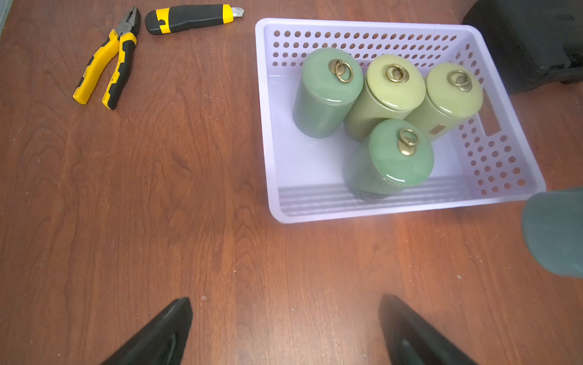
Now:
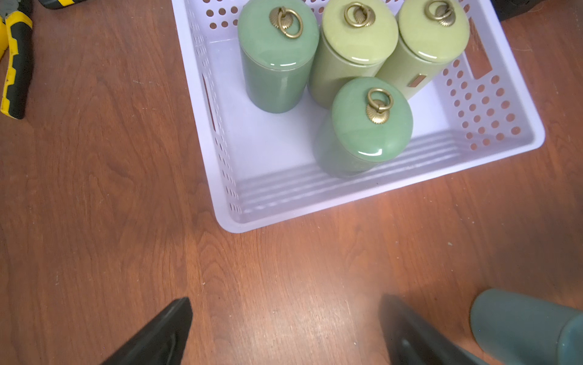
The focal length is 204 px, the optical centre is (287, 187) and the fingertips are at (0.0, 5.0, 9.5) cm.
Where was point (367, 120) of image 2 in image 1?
[398, 152]
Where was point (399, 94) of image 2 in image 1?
[424, 136]
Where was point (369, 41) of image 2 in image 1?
[403, 93]
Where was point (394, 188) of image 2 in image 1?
[411, 211]
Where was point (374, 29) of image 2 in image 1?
[407, 85]
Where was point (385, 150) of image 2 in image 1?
[409, 178]
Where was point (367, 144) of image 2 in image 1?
[396, 171]
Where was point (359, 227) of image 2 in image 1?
[376, 246]
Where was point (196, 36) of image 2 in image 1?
[266, 69]
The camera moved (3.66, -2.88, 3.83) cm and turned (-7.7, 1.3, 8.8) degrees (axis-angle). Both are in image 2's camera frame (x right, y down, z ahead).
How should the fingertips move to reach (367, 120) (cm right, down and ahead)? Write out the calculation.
Same point in image 1: (398, 152)
Lens distortion: small
Corrected for the turn = (398, 152) rotated by (7.7, -1.3, -8.8) degrees = (387, 107)
Disparity in x = 387 - 367 = 20 px
Pixels from centre = 387 - 287 = 100 px
Depth = (focal length * move right - pixels from centre * move ahead) / disparity = (204 * 3.66 - 100 * 3.83) / 20 = (746.64 - 383) / 20 = 363.64 / 20 = 18.2 cm
Right of the camera ≈ 7.2 cm
Down from the camera ≈ -5.5 cm
Offset = (right, down, depth) - fingertips = (7.2, -5.5, 18.2) - (0.0, 5.0, 9.5) = (7.2, -10.5, 8.7) cm
Is that point where the fingertips would close? no
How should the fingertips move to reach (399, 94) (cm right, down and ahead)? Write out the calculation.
Same point in image 1: (424, 136)
Lens distortion: small
Corrected for the turn = (424, 136) rotated by (7.7, -1.3, -8.8) degrees = (412, 86)
Disparity in x = 412 - 399 = 13 px
Pixels from centre = 412 - 287 = 125 px
Depth = (focal length * move right - pixels from centre * move ahead) / disparity = (204 * 3.66 - 125 * 3.83) / 13 = (746.64 - 478.75) / 13 = 267.89 / 13 = 20.6 cm
Right of the camera ≈ 11.4 cm
Down from the camera ≈ -8.8 cm
Offset = (right, down, depth) - fingertips = (11.4, -8.8, 20.6) - (0.0, 5.0, 9.5) = (11.4, -13.8, 11.1) cm
Is that point where the fingertips would close? no
